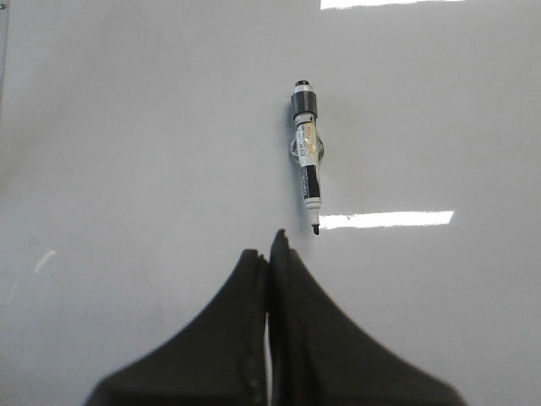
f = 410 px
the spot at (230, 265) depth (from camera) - 0.366 metres
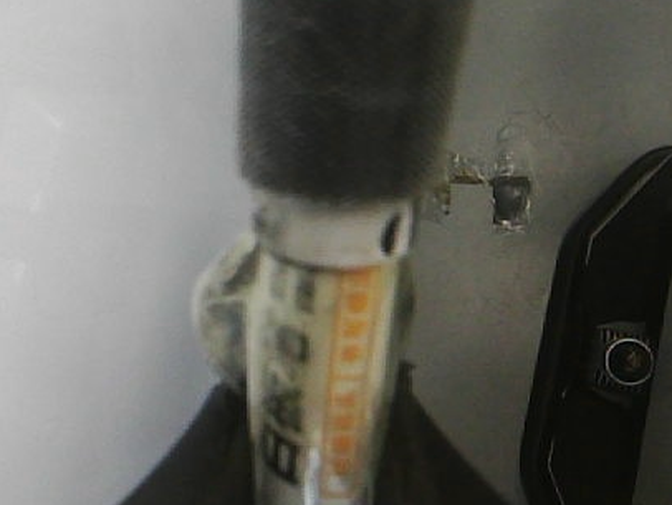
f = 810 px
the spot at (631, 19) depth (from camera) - 1.062 metres
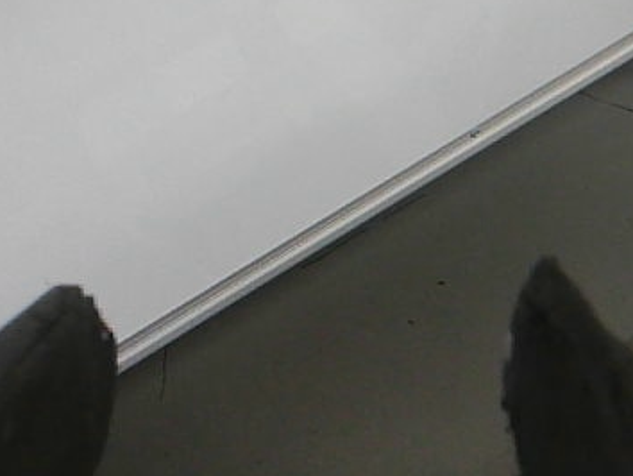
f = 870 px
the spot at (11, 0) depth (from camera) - 0.345 metres
